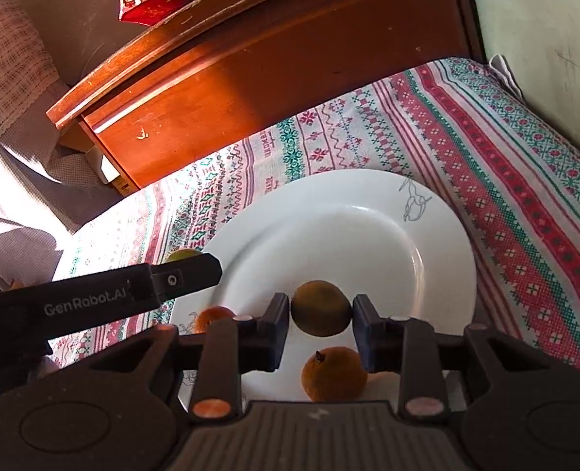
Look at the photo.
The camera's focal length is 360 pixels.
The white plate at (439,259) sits 19 cm from the camera.
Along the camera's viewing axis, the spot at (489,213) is 20 cm out.
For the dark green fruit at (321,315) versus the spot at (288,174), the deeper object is the spot at (288,174).
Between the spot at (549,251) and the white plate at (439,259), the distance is 6 cm.
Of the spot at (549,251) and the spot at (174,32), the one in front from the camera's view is the spot at (549,251).
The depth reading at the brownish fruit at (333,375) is 15 cm.
